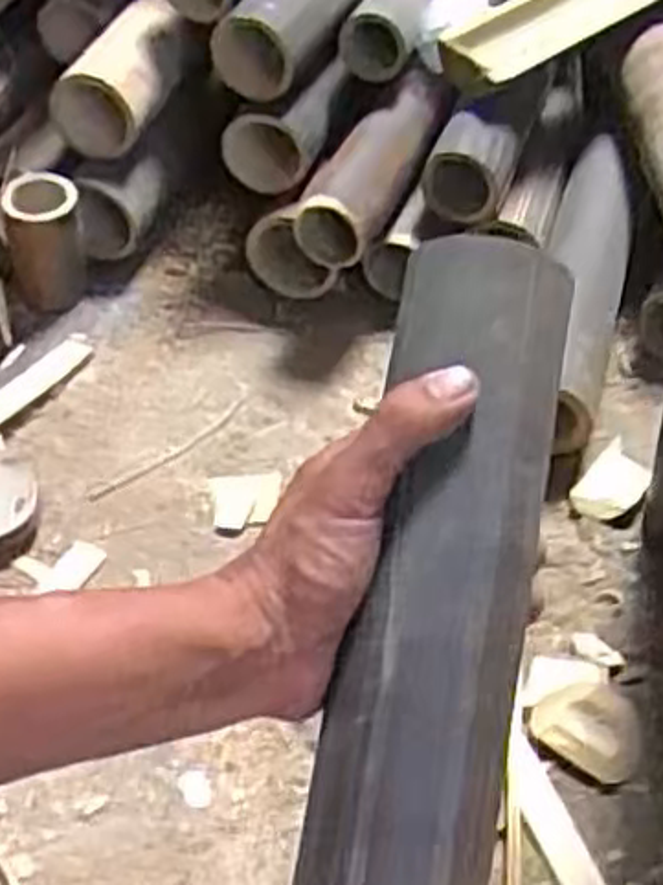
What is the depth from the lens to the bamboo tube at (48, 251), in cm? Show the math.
Edge pixels: (36, 171), (51, 313)
True size across the view ≈ 11.2 cm
Size in pixels = √((51 - 36)² + (313 - 171)²) = 143 px
Focal length ≈ 1170 px
Distance = focal length × true size / size in pixels = 1170 × 11.2 / 143 = 91.6 cm
